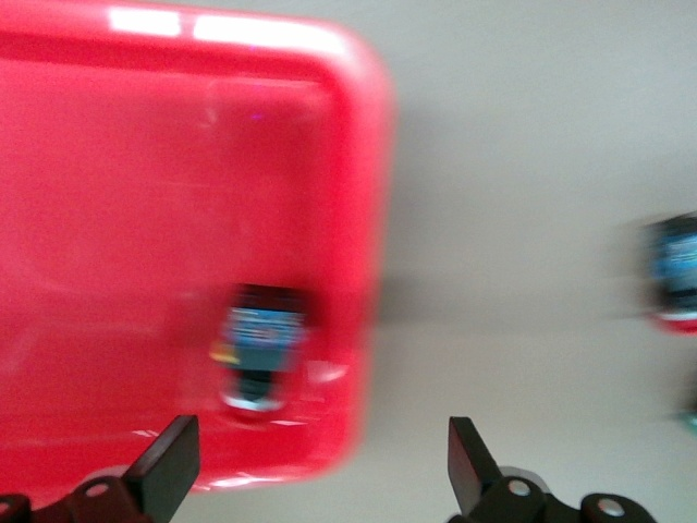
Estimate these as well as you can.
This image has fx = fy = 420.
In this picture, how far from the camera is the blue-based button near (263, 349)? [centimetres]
22.7 cm

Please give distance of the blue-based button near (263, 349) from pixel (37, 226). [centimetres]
12.8 cm

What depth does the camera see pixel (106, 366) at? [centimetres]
24.8 cm

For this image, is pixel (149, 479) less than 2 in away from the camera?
no

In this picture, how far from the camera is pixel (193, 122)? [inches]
8.0 in

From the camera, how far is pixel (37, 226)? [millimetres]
209 mm

